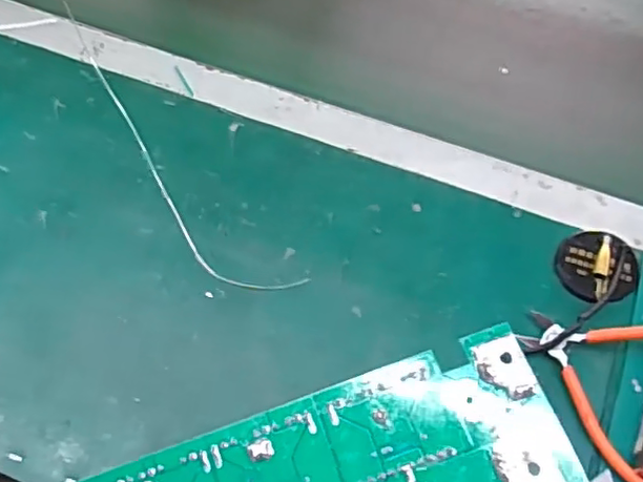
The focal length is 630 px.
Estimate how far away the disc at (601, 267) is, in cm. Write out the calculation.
Edge pixels: (552, 266), (639, 266)
True span ≈ 7.7 cm
Span in pixels = 639 - 552 = 87 px
Distance = focal length * true span / span in pixels = 630 * 7.7 / 87 = 55.8 cm
